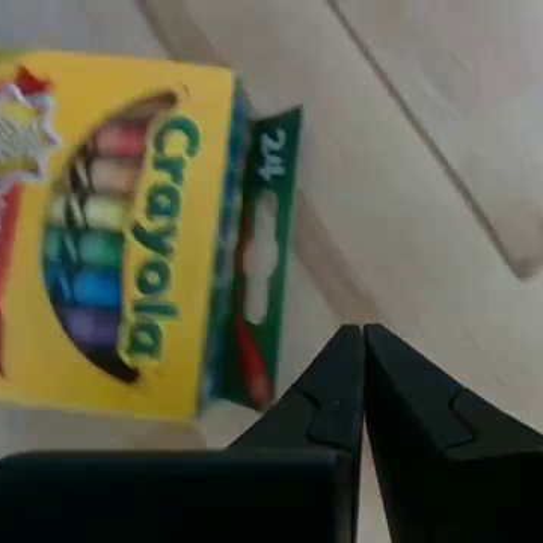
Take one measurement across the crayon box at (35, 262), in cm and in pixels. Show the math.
Actual size ≈ 7.1 cm
Opposite edges: (25, 403), (52, 52)
Size in pixels = √((52 - 25)² + (403 - 52)²) = 352 px
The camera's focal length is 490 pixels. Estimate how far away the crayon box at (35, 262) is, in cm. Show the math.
Distance = focal length × actual size / size in pixels = 490 × 7.1 / 352 = 9.9 cm
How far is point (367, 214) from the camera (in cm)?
12.7
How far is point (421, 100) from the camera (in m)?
0.131
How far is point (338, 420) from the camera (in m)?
0.065
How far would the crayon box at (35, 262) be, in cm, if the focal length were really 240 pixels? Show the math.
Distance = focal length × actual size / size in pixels = 240 × 7.1 / 352 = 4.8 cm
